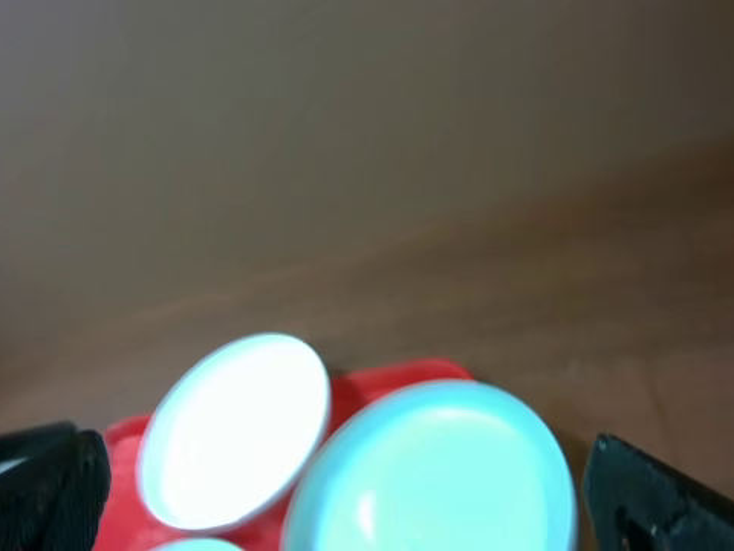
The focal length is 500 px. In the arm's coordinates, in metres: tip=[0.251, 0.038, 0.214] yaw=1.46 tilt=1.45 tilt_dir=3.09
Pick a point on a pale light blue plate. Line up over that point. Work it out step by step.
Pale light blue plate: at (438, 475)
Where the gripper would land: below the picture
Offset right in the picture ≈ -0.028 m
Offset up in the picture ≈ 0.149 m
Picture right, in the arm's axes = (cos(yaw), sin(yaw)) = (cos(1.46), sin(1.46)) = (0.111, 0.994)
Picture up, in the arm's axes = (-sin(yaw), cos(yaw)) = (-0.994, 0.111)
Move = offset right × picture right + offset up × picture up = -0.028 × (0.111, 0.994) + 0.149 × (-0.994, 0.111) = (-0.151, -0.011) m
Target = tip + move = (0.251, 0.038) + (-0.151, -0.011) = (0.100, 0.027) m
Length of the move = √((-0.151)² + (-0.011)²) = 0.151 m
Lined up to begin with (within 0.02 m)? 0.151 ≥ 0.02, so no
